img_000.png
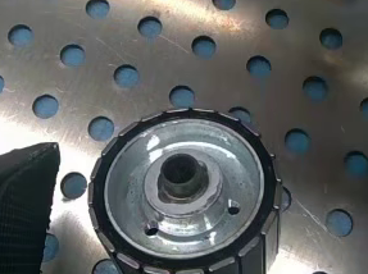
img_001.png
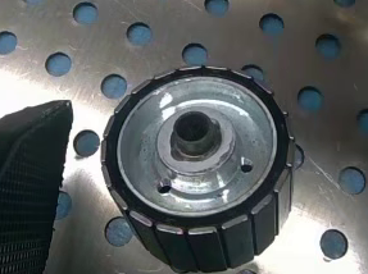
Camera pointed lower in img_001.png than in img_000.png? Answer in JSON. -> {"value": "yes"}
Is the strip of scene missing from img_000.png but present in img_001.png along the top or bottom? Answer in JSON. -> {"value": "bottom"}
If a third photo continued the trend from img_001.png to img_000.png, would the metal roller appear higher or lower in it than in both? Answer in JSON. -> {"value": "lower"}
